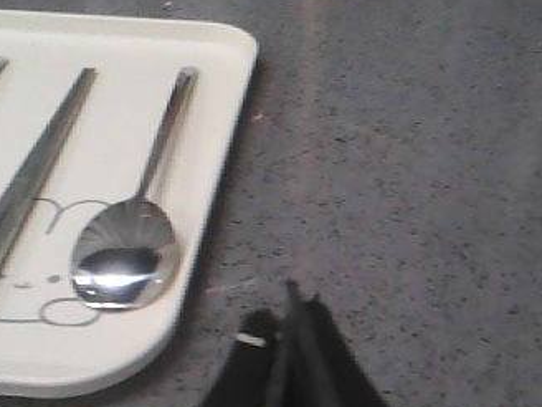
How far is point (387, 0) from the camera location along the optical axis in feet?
1.706

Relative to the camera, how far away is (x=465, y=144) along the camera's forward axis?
0.373m

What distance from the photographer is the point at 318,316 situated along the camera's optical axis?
11.2cm

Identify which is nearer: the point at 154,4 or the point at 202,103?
the point at 202,103

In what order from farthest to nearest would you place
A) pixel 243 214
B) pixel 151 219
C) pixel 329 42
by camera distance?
pixel 329 42 > pixel 243 214 > pixel 151 219

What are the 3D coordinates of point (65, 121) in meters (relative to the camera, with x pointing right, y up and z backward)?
(-0.098, 0.039, -0.386)

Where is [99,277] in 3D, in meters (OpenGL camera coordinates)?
(-0.060, -0.026, -0.289)

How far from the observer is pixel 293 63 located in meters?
0.444

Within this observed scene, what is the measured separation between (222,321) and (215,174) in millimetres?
74

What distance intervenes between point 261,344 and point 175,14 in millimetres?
425

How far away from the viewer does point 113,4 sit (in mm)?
515

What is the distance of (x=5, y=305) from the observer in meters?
0.286

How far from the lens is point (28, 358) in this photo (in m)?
0.266

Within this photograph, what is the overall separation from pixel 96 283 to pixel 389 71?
0.218 metres

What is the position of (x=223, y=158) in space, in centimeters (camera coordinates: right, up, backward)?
(-2.0, 1.9, -34.7)

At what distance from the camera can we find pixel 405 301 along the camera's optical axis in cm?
28.8

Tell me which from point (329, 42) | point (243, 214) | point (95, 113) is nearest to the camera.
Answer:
point (243, 214)

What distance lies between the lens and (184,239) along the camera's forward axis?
313 mm

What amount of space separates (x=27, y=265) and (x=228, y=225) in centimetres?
7.7

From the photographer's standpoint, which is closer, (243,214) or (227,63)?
(243,214)

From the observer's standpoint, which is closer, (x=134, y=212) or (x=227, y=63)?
(x=134, y=212)

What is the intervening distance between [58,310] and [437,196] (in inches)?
6.22

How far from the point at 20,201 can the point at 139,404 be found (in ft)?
0.393
